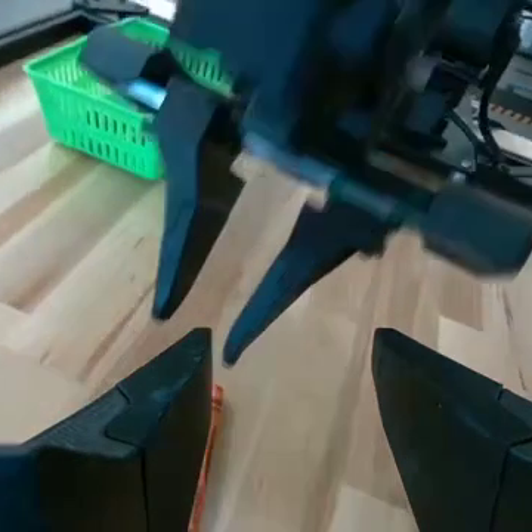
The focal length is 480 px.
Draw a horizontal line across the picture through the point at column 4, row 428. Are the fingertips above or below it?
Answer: above
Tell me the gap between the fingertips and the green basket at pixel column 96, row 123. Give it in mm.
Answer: about 279 millimeters
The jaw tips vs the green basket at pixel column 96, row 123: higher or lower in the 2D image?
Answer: lower
